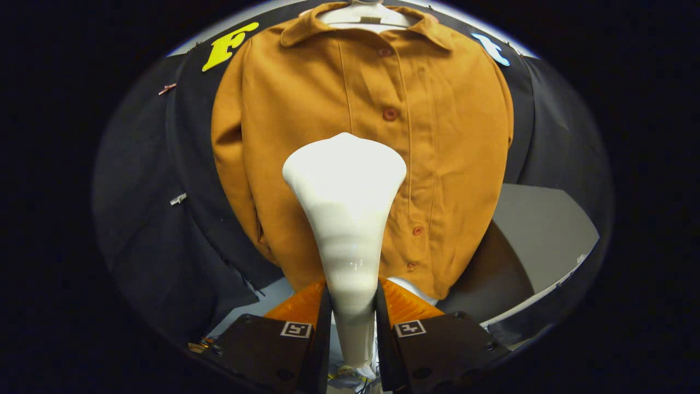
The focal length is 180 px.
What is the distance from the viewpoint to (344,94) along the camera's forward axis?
0.162 metres

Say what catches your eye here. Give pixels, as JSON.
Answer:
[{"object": "dark wall cloth", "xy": [158, 246]}]

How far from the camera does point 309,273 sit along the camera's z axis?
284 mm

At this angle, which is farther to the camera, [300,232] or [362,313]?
[300,232]

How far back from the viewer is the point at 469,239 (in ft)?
0.796

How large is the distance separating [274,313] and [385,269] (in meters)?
0.230

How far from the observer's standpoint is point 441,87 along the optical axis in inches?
5.84

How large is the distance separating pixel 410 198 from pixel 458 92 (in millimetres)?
175

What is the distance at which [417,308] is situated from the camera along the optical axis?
3.39 inches

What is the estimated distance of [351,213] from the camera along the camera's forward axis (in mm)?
114

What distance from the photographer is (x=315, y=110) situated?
16.8 cm

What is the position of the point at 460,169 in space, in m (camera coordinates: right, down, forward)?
(0.139, -0.053, 0.200)

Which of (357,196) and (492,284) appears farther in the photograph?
(492,284)

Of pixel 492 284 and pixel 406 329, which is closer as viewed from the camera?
pixel 406 329

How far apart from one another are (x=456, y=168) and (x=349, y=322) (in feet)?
0.744

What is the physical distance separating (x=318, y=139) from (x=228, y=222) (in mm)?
848

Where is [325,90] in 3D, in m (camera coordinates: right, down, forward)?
(-0.032, -0.145, 0.157)

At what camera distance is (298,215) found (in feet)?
0.746
